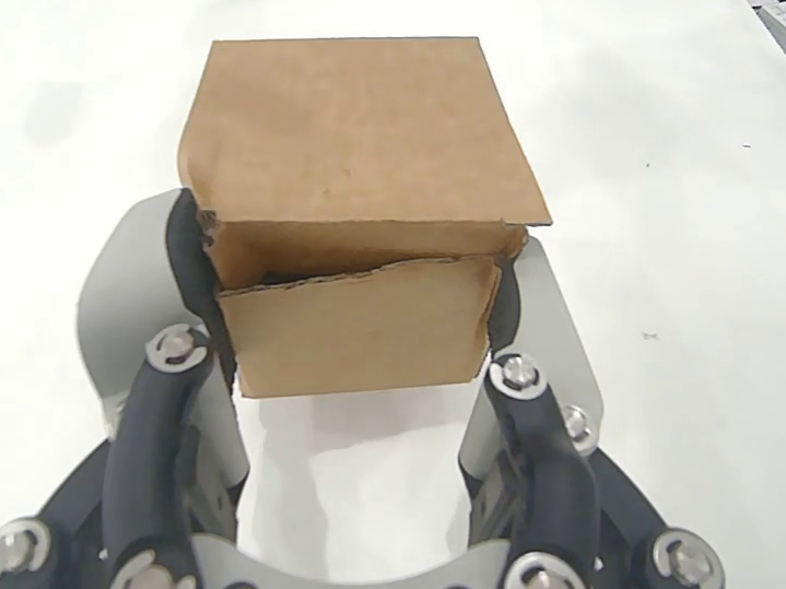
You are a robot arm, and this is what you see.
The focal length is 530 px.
What's the minimum gripper opening that fits around the brown carton?
[a] 103 millimeters [b] 49 millimeters [c] 71 millimeters
c
Compute the depth of the brown carton in camera coordinates.
[a] 218 millimeters [b] 29 millimeters [c] 57 millimeters [d] 111 millimeters
d
